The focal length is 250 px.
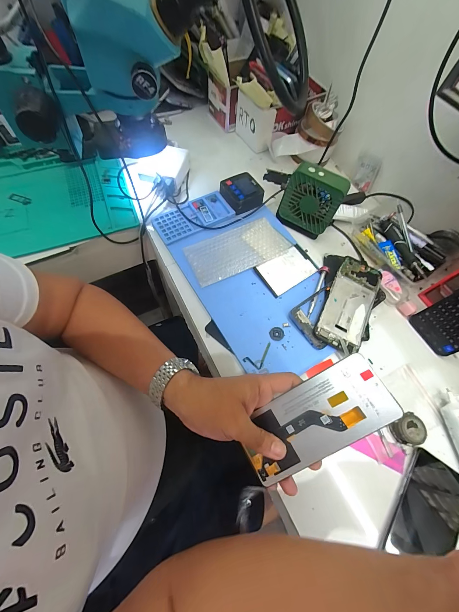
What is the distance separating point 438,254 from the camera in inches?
17.94

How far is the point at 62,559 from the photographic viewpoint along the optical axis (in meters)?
0.196

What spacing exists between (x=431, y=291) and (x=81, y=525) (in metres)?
0.580

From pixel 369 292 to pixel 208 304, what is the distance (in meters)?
0.273

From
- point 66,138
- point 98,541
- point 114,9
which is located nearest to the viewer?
point 98,541

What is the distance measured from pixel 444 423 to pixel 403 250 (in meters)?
0.291

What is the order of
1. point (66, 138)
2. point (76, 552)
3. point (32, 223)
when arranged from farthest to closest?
point (32, 223) > point (66, 138) > point (76, 552)

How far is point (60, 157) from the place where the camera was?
51.8 cm

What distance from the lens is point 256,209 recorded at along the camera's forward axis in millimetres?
491

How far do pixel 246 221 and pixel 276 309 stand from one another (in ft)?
0.608

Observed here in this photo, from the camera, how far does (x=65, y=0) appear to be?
28.9 centimetres

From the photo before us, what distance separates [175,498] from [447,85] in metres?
0.686

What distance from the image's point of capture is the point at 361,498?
0.312 meters

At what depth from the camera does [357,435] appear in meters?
0.252

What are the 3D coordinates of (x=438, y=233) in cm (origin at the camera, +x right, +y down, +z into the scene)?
(38.6, -13.3, 46.0)

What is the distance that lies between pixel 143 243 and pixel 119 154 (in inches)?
6.54

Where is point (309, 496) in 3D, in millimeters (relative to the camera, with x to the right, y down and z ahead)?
(100, 240, 314)

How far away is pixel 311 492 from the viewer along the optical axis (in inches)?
12.46

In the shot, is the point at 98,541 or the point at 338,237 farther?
the point at 338,237

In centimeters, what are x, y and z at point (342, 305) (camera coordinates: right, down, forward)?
(18.6, 0.0, 41.2)

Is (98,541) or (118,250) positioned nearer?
(98,541)

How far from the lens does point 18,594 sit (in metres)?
0.162

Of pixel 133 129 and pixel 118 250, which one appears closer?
pixel 133 129
